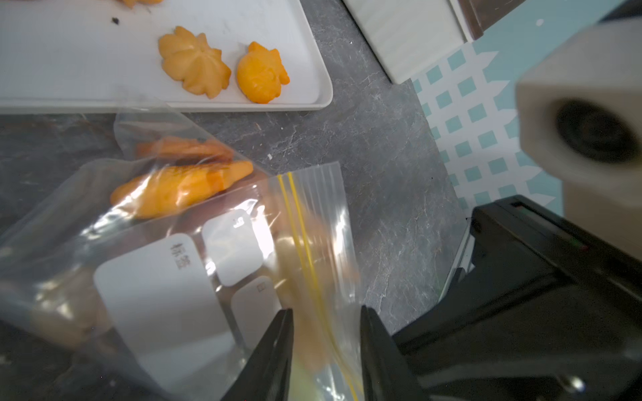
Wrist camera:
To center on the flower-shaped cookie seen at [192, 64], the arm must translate left.
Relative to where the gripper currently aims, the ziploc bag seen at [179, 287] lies 56 mm left and 19 mm up.
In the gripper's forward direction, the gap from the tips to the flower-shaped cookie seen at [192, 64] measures 99 mm.
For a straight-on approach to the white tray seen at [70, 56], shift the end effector 122 mm left and 95 mm up.
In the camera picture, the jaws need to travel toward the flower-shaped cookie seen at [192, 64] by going up.
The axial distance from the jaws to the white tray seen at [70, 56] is 62 mm.
